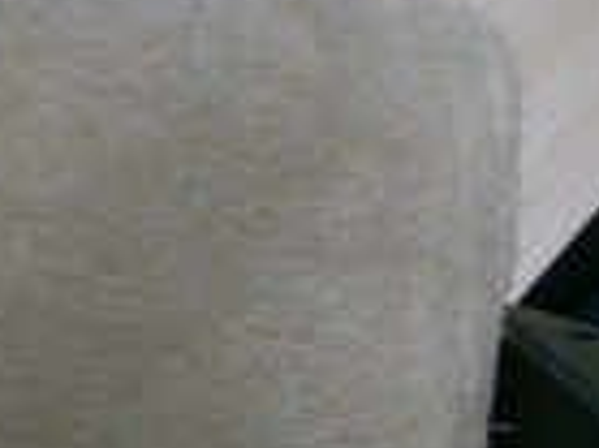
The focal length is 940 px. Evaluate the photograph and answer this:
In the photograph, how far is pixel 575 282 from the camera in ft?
1.090

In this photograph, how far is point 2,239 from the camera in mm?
72

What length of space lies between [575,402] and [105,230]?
0.142ft

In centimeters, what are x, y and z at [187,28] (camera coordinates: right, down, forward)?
(-0.9, -1.5, 7.2)

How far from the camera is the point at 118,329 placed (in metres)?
0.072

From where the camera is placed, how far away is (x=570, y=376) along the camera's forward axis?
8.9cm

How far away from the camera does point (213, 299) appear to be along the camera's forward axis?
7.3 cm

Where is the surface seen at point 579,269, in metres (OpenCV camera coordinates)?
(0.088, 0.016, 0.332)

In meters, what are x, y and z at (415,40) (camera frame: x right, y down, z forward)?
(0.008, -0.014, 0.078)

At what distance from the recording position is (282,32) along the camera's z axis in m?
0.073

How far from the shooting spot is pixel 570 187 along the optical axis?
25.4cm

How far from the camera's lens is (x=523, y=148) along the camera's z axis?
0.245 m

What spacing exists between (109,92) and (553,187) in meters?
0.195

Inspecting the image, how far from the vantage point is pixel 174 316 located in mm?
73

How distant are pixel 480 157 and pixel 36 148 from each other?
0.118ft

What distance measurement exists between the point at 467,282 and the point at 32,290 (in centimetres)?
3.6
